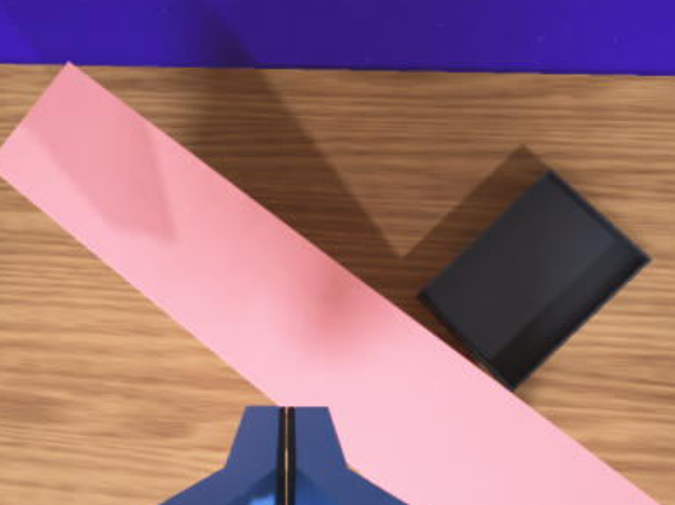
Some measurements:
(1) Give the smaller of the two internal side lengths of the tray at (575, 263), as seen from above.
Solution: 6.4 cm
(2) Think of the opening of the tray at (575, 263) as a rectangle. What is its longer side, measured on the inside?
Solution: 9.4 cm
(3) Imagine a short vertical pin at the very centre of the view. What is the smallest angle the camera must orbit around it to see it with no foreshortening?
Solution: 81°
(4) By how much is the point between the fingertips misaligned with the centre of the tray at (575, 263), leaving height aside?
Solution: 11.1 cm
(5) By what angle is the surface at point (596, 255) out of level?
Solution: 0°
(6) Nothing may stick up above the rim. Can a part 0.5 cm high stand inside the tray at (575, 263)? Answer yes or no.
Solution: yes
